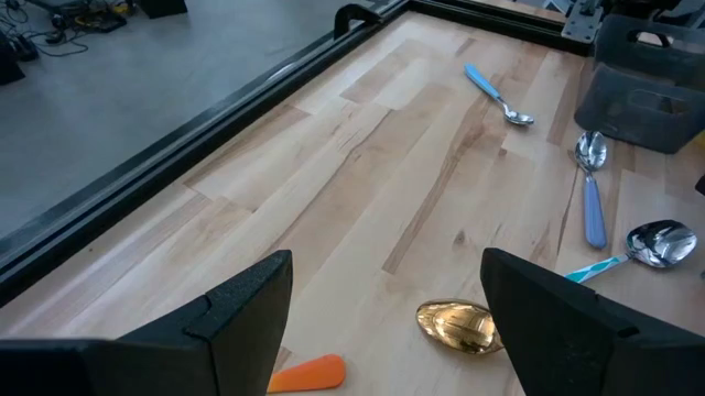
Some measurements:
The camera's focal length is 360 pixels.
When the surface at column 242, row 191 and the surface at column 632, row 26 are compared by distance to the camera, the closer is the surface at column 242, row 191.
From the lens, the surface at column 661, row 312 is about 11.5 inches away.
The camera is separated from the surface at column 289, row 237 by 12.9 inches.
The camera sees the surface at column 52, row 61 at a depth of 91.7 inches.
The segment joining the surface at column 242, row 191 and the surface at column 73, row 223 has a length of 5.8 inches.
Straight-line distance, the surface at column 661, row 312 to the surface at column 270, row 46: 106.0 inches.
